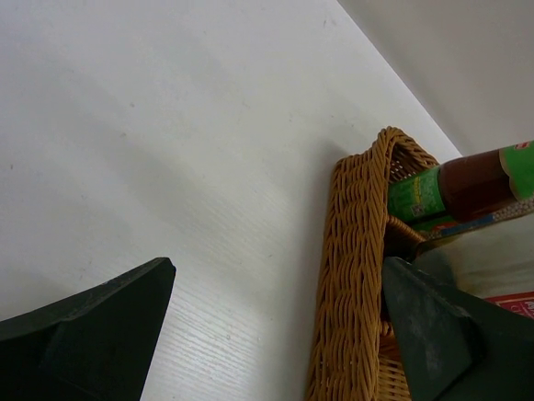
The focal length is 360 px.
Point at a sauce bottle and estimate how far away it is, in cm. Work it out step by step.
Position in the image: (464, 189)
Edge pixels: (484, 152), (498, 209)
Size in the image = √((498 − 484)² + (209 − 152)²) = 59 px
Actual size ≈ 4.3 cm
Depth = focal length × actual size / size in the image = 360 × 4.3 / 59 = 26.2 cm
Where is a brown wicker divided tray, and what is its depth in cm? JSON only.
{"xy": [358, 400], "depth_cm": 21.3}
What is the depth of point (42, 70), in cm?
20.3
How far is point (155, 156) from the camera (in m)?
0.234
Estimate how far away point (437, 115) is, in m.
0.582
